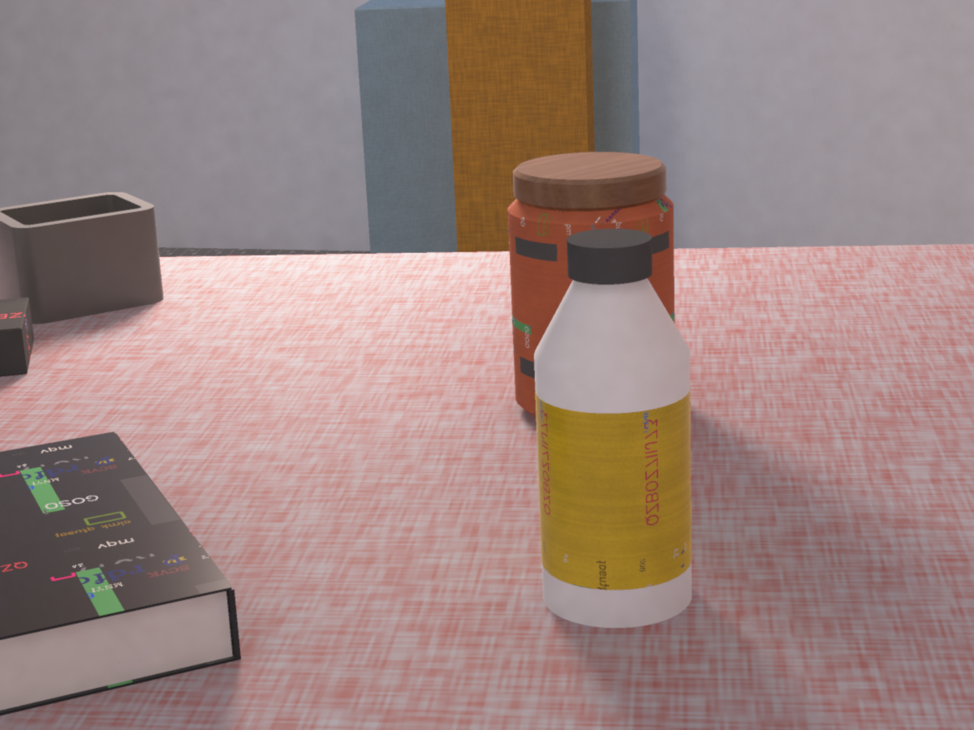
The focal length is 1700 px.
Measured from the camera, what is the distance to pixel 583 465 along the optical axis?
0.598 meters

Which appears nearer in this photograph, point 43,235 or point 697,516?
point 697,516

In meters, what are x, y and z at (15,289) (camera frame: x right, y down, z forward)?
(-0.293, -0.047, 1.052)

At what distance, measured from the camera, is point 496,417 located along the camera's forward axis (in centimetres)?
84.1

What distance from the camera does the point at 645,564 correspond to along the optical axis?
60.7 centimetres

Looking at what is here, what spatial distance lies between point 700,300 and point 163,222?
3.619 metres

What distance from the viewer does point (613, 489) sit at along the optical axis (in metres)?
0.598

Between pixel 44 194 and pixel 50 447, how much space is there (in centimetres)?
397.8

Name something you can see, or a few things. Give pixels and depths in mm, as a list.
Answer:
- bin (80, 255): 1048 mm

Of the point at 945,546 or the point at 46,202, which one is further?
the point at 46,202

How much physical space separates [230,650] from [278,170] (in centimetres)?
384.2

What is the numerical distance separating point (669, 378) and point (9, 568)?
0.249m

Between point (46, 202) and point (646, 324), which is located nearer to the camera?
point (646, 324)

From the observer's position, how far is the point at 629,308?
0.590 metres

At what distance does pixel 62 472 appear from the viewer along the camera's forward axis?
71.2 centimetres

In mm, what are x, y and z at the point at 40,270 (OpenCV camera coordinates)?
(-273, -58, 1037)

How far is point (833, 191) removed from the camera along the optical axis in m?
4.032

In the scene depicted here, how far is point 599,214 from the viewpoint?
785 millimetres
